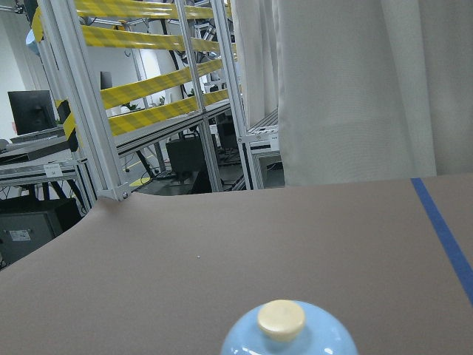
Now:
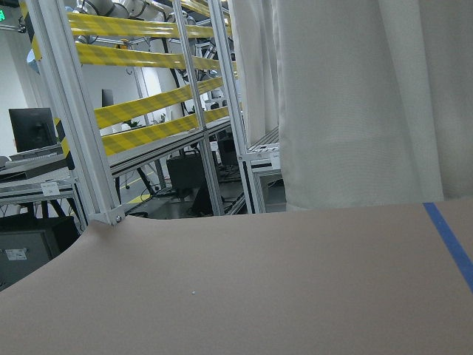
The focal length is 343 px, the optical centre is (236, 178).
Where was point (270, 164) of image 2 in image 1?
[269, 146]
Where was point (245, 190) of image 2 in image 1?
[245, 172]
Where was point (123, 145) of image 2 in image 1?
[124, 127]
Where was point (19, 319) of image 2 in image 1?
[40, 282]
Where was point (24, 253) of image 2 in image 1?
[28, 234]
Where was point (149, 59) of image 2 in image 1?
[148, 41]
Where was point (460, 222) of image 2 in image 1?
[443, 194]
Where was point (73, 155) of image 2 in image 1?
[80, 135]
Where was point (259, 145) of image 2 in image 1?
[258, 127]
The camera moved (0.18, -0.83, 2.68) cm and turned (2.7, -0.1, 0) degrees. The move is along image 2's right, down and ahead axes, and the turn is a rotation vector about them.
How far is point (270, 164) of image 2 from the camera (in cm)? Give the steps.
Same point in image 1: (269, 146)
Lens distortion: small
With the camera's turn undone = (269, 146) rotated by (-2.7, 0.1, 0) degrees = (269, 162)
Parallax in y = 162 - 164 = -2 px, too small to triangulate
Depth ≈ 104.8 cm
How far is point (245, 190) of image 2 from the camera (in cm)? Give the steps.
Same point in image 1: (245, 172)
Lens distortion: small
With the camera's turn undone = (245, 172) rotated by (-2.7, 0.1, 0) degrees = (246, 188)
Parallax in y = 188 - 190 = -2 px, too small to triangulate
Depth ≈ 109.4 cm
